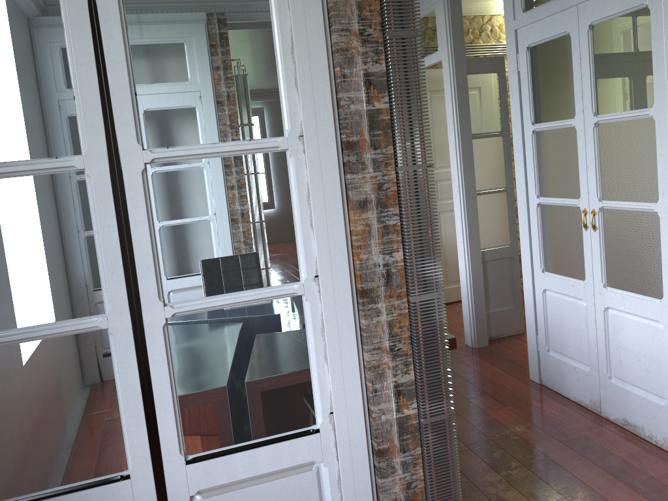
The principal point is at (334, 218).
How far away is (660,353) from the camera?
2.71 m

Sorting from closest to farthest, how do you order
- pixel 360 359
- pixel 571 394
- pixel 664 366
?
pixel 360 359, pixel 664 366, pixel 571 394

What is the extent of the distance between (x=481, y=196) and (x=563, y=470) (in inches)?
87.3

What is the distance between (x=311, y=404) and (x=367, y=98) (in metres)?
0.94

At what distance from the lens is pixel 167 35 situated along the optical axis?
5.15ft

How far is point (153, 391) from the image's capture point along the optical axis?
1.61 meters

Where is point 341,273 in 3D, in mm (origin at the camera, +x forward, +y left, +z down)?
(1733, -23, 164)

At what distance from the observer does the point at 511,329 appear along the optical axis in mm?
4590

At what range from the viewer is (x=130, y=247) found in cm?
156

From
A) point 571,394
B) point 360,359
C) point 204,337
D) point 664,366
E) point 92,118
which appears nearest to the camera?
point 92,118

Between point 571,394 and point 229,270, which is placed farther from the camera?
point 571,394

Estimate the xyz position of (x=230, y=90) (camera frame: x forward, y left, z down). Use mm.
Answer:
(1627, 291, -360)

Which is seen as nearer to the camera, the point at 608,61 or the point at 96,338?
the point at 96,338

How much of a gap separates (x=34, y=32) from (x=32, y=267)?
604 millimetres

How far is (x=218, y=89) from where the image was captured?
1.62 meters

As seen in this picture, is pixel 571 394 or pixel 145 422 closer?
pixel 145 422

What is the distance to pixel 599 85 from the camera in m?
2.87

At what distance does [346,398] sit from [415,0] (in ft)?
3.98

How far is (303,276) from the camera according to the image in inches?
67.6

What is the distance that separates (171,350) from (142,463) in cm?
32

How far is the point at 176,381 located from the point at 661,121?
2264 millimetres

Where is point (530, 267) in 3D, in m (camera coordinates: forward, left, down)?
(3.57, -1.21, 0.31)

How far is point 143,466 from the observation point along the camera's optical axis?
1.61 metres
